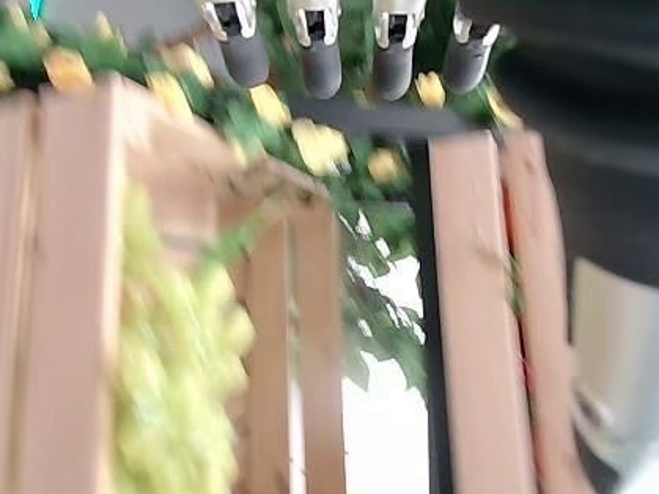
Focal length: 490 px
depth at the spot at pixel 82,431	235 mm
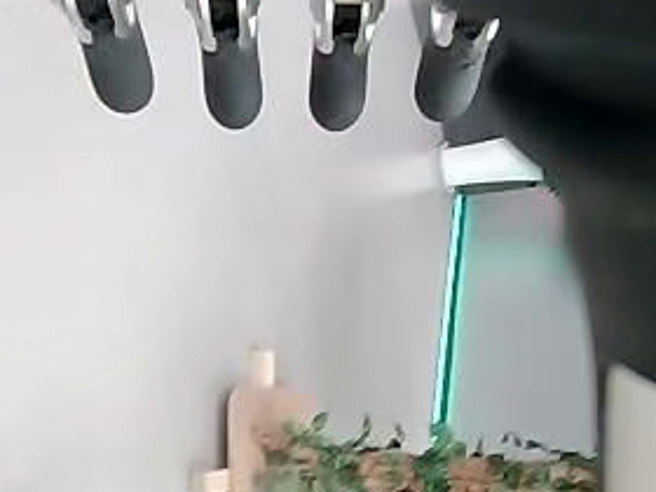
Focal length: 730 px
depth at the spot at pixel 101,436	1046 mm
